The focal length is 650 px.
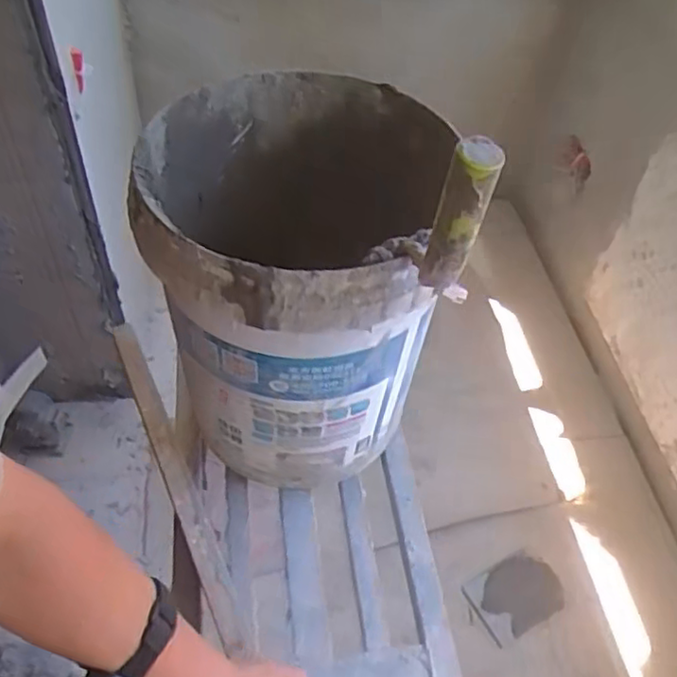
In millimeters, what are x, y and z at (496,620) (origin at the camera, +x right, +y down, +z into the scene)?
(313, 557, 1292)

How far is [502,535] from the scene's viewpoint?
4.596 ft

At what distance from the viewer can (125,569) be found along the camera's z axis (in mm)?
448

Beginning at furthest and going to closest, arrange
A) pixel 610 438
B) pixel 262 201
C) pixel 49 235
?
pixel 610 438
pixel 49 235
pixel 262 201

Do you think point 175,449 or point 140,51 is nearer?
point 175,449

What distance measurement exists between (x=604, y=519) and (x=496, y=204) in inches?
39.28

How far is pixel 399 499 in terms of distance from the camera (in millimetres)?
777

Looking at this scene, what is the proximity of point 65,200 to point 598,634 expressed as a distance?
4.159 feet

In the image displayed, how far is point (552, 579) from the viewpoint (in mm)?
1342

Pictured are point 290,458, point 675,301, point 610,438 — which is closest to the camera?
point 290,458

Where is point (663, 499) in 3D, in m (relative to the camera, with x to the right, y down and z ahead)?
(0.709, 0.352, 1.429)

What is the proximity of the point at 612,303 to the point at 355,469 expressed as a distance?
43.82 inches

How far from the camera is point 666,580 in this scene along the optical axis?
4.385 ft

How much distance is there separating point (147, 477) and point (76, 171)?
2.193 feet

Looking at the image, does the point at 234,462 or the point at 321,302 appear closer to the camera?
the point at 321,302

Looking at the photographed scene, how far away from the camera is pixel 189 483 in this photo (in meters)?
0.699

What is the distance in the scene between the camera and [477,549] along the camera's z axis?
54.05 inches

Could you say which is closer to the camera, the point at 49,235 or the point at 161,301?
the point at 49,235

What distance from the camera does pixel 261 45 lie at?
1.548m

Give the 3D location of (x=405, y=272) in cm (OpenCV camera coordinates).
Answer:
(5.2, -5.1, 50.7)

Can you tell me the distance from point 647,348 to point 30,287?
1.333 m

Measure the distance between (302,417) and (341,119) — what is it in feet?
1.016

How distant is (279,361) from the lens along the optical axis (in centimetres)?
56.6
